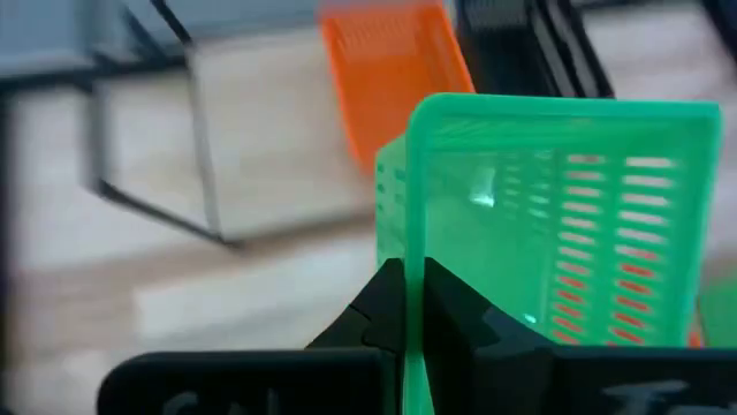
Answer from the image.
How far back from the lens is the spot at pixel <236, 295> (m)?
=> The spot at pixel <236, 295> sits about 0.347 m away.
How far is the spot at pixel <671, 149> located from the spot at pixel <385, 389> (m)?
=> 0.141 m or so.
What is the distance between the camera and the spot at pixel <57, 148> (m)?
=> 0.372 m from the camera.
Find the distance between the spot at pixel <691, 84> and the camera. I need it in m.
=> The depth is 0.459 m.
I need to know which of the spot at pixel <671, 149> and the spot at pixel <385, 389> is farther from the camera.
=> The spot at pixel <671, 149> is further away.
